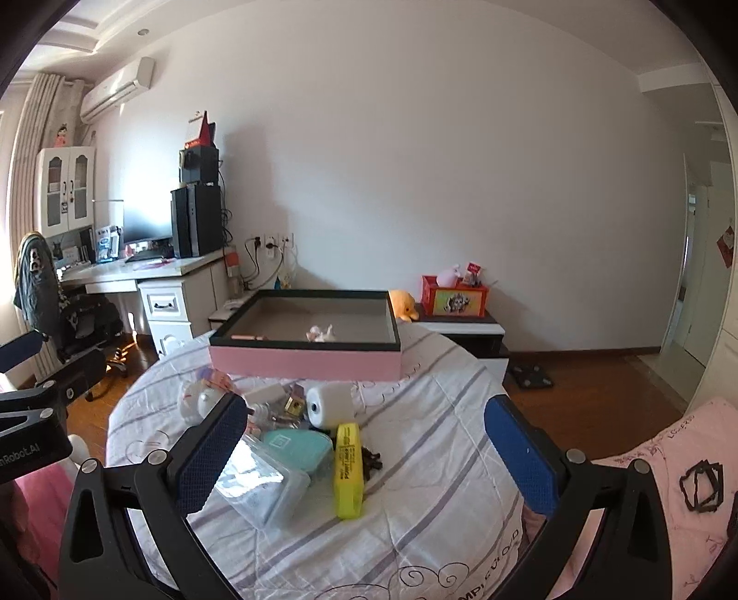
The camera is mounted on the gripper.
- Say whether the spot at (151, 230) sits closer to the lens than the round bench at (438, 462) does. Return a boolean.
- false
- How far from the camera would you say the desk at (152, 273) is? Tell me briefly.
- About 1032 mm.
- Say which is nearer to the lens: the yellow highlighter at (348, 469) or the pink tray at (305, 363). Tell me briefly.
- Looks like the yellow highlighter.
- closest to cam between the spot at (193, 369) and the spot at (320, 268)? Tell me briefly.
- The spot at (193, 369) is the nearer one.
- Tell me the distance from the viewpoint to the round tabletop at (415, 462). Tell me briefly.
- About 252 mm.
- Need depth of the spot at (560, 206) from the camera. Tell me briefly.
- Estimated at 1373 mm.
